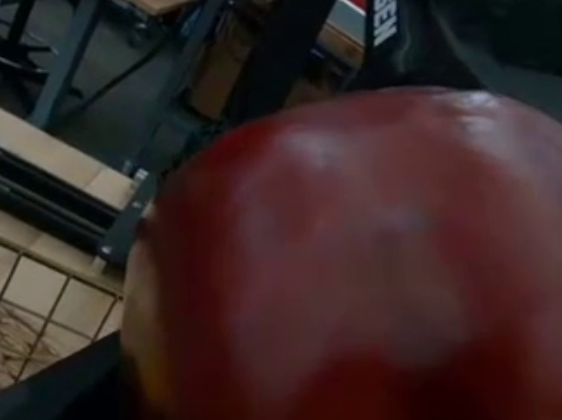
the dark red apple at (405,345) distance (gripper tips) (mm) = 50
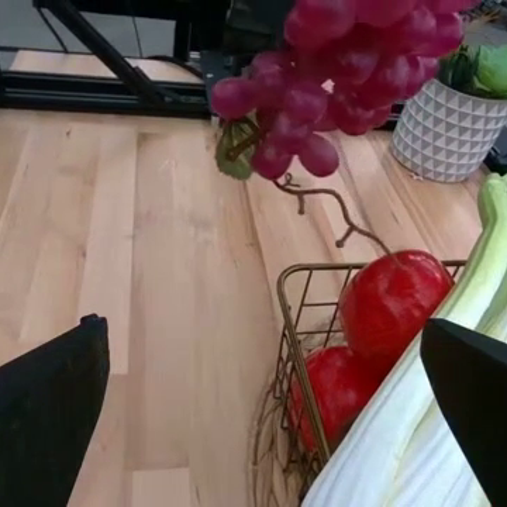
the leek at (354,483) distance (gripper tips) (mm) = 90
